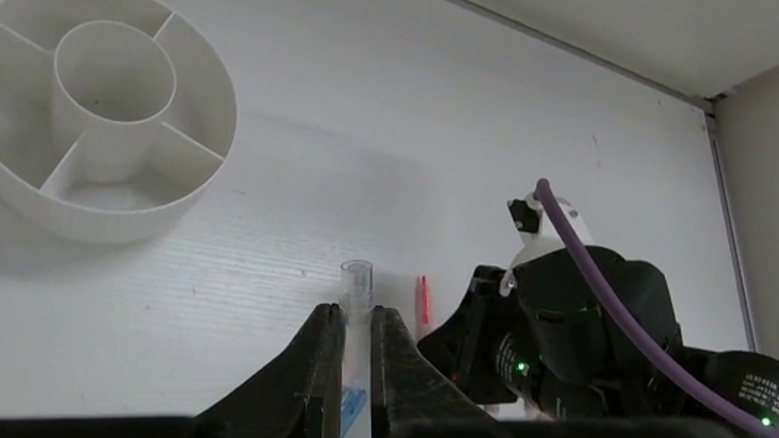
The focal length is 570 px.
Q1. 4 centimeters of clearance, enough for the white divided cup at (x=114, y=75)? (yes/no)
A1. no

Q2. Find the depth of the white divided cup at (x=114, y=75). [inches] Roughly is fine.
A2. 14

